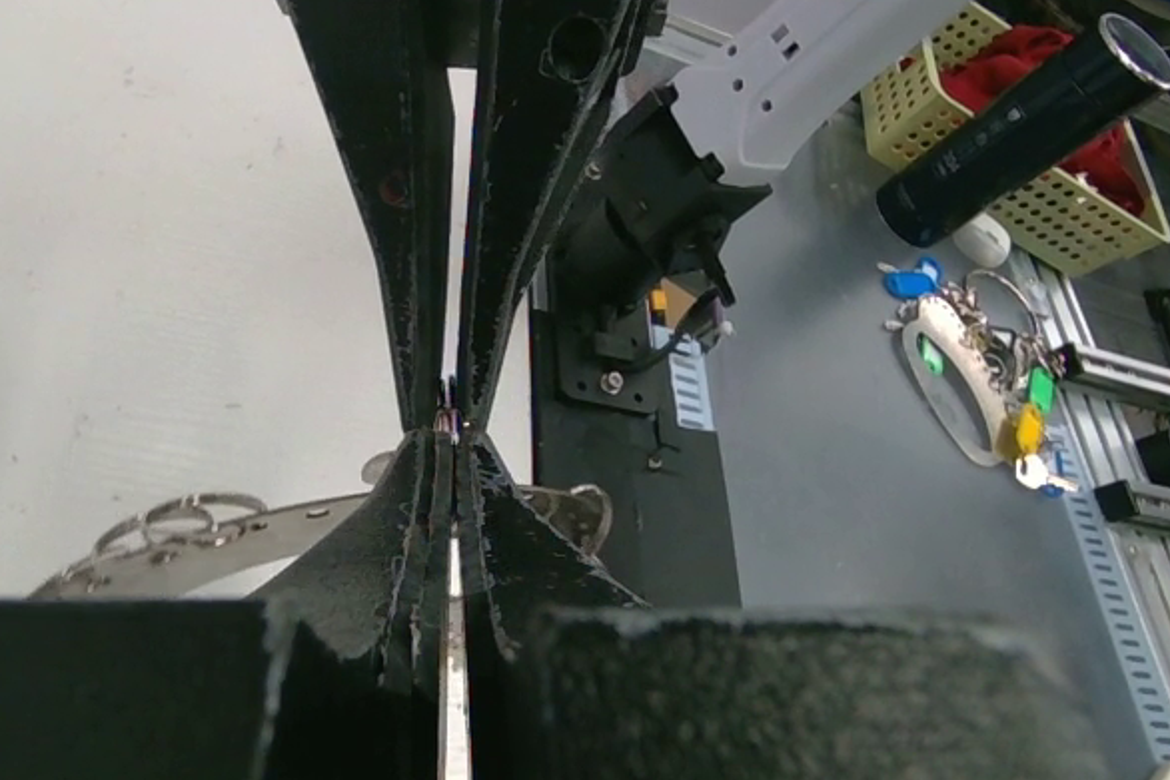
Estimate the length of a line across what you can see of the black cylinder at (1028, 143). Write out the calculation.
Physical size ≈ 6.8 cm
Edge pixels: (998, 97), (1047, 170)
Size in pixels = √((1047 − 998)² + (170 − 97)²) = 88 px
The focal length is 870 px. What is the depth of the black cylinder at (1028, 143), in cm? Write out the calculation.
Distance from the camera = focal length × physical size / size in pixels = 870 × 6.8 / 88 = 67.2 cm
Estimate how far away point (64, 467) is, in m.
0.39
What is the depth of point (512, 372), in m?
0.52
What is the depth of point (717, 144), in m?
0.44
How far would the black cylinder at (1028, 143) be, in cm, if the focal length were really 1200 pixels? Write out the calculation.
Distance from the camera = focal length × physical size / size in pixels = 1200 × 6.8 / 88 = 92.7 cm
